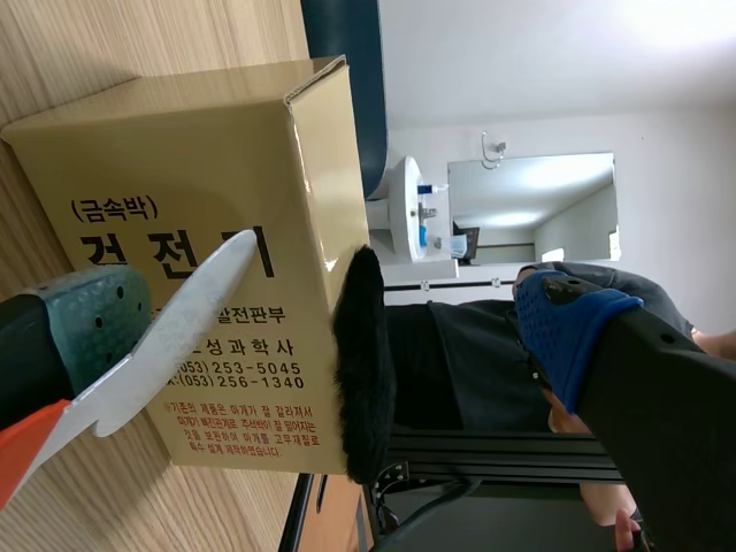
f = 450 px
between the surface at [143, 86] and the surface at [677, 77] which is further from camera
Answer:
The surface at [677, 77]
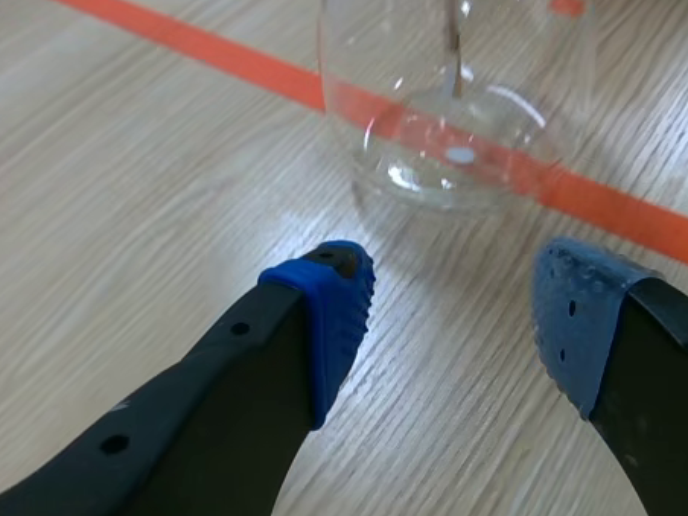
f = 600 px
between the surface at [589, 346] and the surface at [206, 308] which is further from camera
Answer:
The surface at [206, 308]
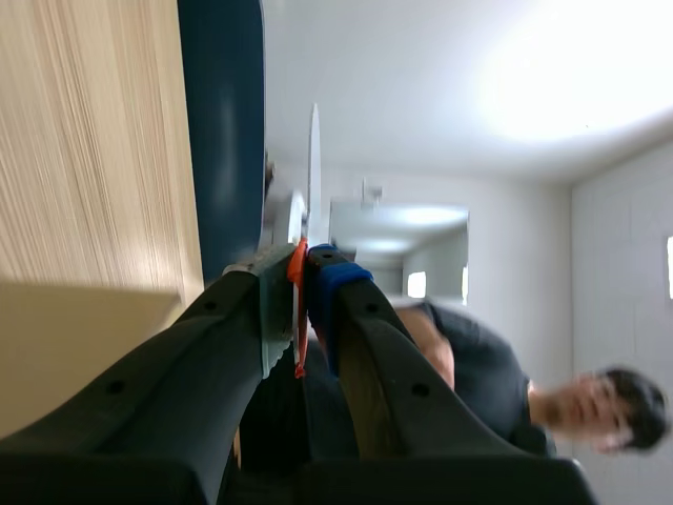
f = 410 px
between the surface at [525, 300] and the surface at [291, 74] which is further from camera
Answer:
The surface at [525, 300]
